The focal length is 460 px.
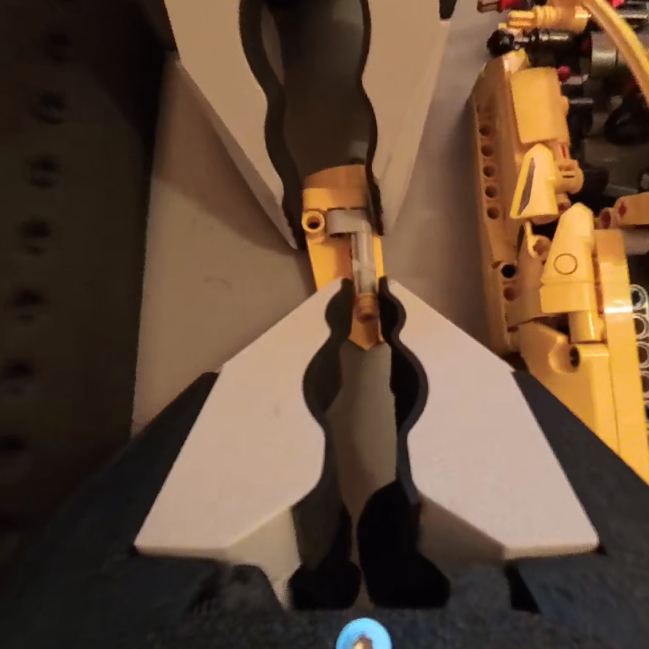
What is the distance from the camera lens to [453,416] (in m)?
0.082

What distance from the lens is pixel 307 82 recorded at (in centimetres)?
18.0

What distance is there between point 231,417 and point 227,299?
3.43 inches

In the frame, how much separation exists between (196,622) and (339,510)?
10.4cm

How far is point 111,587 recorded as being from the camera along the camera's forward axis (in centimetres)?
6.2

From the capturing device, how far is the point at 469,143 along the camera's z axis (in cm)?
17.5

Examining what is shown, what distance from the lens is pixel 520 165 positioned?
0.448 feet

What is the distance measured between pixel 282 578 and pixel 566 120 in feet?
0.478

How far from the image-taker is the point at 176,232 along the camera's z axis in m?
0.172

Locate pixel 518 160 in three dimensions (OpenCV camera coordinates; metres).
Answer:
(0.060, -0.051, 0.137)

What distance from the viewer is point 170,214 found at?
0.569 ft

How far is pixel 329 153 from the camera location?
6.91 inches

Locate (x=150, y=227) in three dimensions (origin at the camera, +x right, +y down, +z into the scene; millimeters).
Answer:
(-60, -35, 173)

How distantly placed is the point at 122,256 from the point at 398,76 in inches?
4.09

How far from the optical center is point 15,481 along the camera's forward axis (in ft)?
0.464

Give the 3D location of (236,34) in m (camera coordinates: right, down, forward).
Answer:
(-0.022, -0.076, 0.125)
